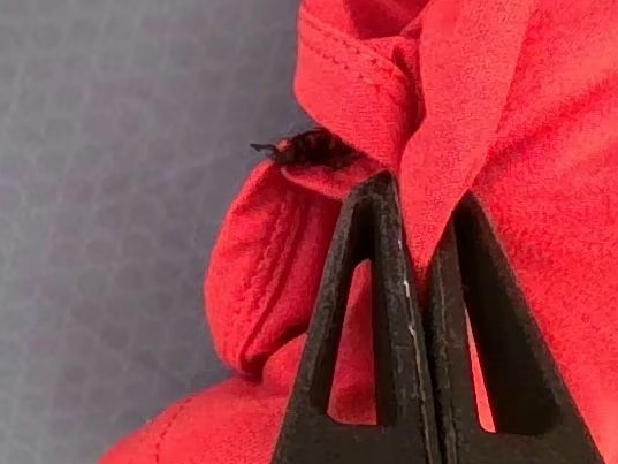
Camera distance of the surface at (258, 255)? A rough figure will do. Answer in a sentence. The surface at (258, 255) lies at roughly 6 inches from the camera.
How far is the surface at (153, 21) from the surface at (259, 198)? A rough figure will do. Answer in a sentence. The distance of the surface at (153, 21) from the surface at (259, 198) is about 2 inches.
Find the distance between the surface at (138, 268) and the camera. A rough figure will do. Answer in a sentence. From where the picture was taken, the surface at (138, 268) is about 7 inches away.
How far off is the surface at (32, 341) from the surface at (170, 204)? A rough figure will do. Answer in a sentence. The segment joining the surface at (170, 204) and the surface at (32, 341) has a length of 2 inches.
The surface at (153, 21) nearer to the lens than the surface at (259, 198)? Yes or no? No
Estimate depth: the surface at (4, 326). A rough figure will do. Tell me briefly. The depth of the surface at (4, 326) is 7 inches.
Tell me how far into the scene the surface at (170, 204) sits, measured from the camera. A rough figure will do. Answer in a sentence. The camera is separated from the surface at (170, 204) by 7 inches.
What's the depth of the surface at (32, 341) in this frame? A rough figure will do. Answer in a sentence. The surface at (32, 341) has a depth from the camera of 7 inches.
